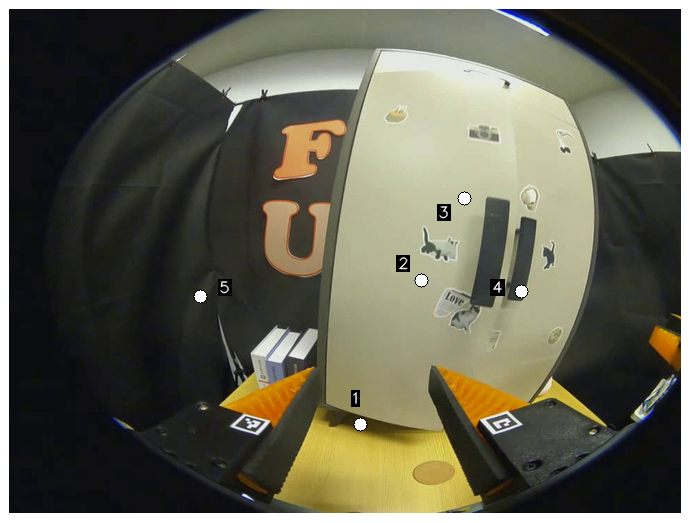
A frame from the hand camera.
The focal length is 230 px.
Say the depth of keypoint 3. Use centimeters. Its depth is about 27.1 centimetres.
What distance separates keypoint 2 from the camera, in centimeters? Somewhere near 30.4 centimetres.
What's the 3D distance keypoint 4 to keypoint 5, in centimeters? ~96.1 centimetres
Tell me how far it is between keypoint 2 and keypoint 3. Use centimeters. It's about 14.9 centimetres.
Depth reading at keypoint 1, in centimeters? Somewhere near 42.0 centimetres.
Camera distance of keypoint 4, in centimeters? Estimated at 24.1 centimetres.
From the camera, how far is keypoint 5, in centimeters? The depth is 73.5 centimetres.
